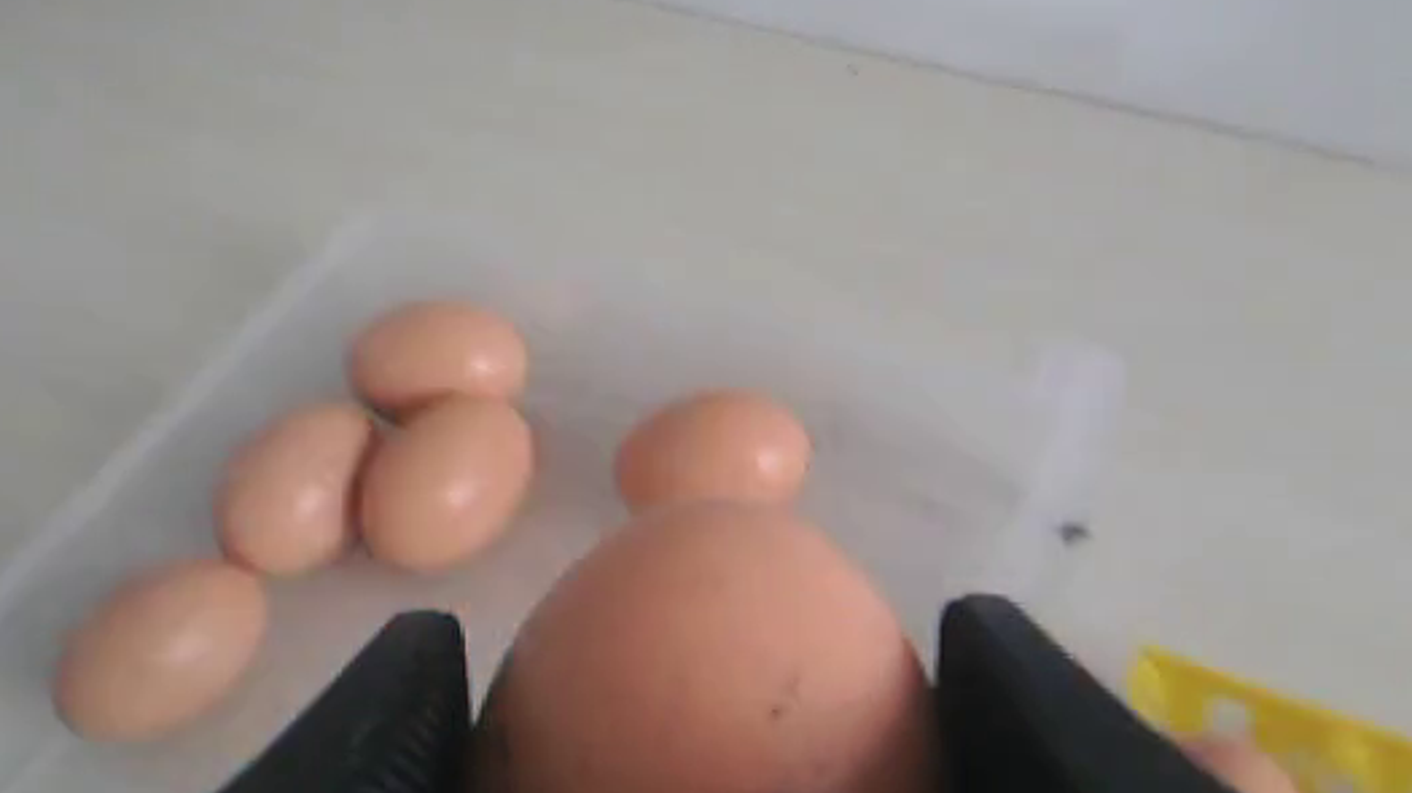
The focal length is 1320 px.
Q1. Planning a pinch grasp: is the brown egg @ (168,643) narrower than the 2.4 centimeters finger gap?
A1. No

